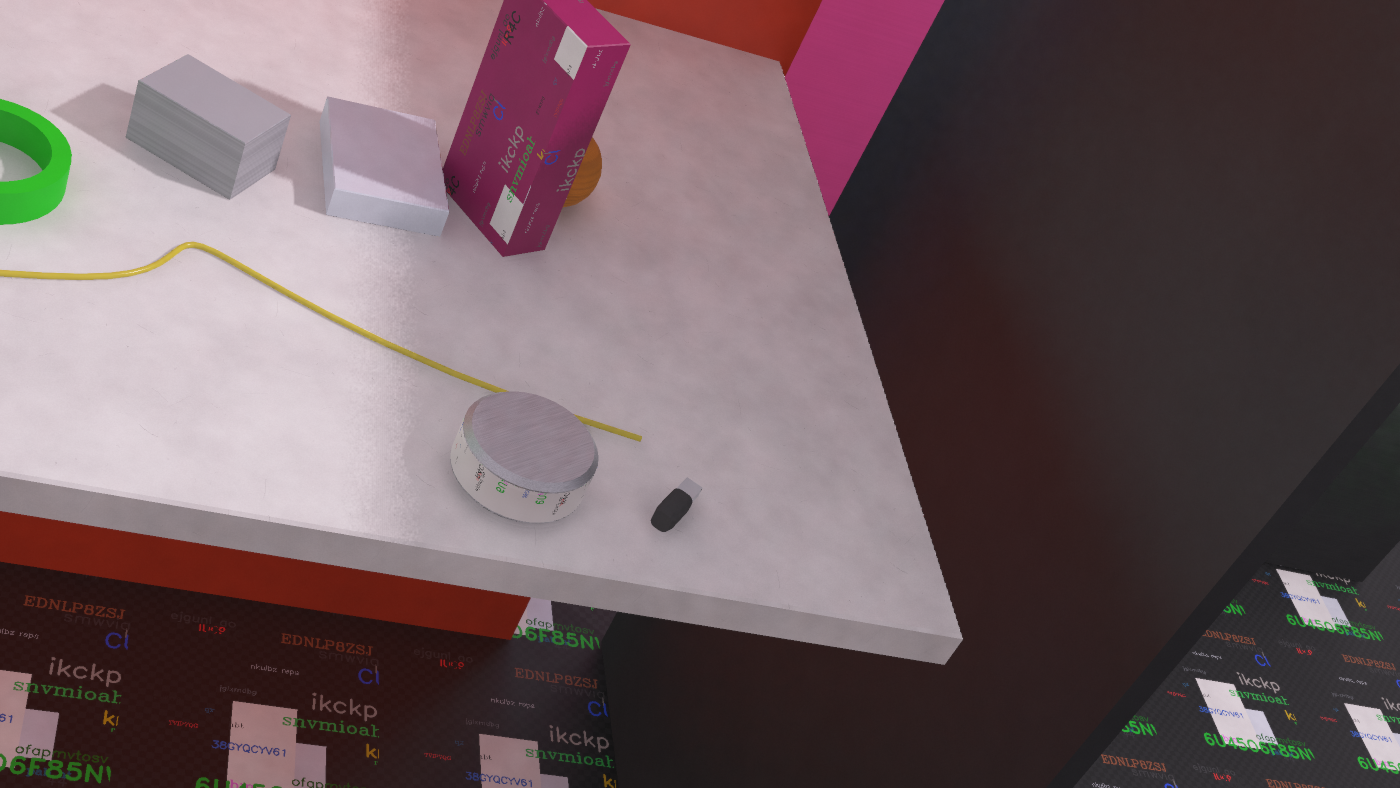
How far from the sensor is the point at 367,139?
1231mm

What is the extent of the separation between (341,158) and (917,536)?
47.0cm

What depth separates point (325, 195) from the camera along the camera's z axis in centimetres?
120.0

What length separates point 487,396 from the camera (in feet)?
3.473

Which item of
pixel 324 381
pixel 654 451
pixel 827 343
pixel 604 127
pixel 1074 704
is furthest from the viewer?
pixel 604 127

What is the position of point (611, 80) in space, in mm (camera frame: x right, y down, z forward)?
(-59, -209, 1165)

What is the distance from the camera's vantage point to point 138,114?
45.34 inches

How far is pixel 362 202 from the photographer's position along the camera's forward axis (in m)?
1.186

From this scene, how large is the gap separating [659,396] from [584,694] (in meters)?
0.998

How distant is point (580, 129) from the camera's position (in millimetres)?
1182

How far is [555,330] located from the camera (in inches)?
46.88

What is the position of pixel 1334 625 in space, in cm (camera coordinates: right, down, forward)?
(102.6, 37.5, 283.2)

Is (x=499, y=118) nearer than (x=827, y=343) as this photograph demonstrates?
Yes

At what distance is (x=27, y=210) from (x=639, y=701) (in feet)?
3.646

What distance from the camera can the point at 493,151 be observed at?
3.983 feet

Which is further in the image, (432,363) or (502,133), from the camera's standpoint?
(502,133)

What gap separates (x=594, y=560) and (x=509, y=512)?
58 mm

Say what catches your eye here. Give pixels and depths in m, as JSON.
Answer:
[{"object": "can", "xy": [524, 457], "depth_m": 1.029}]
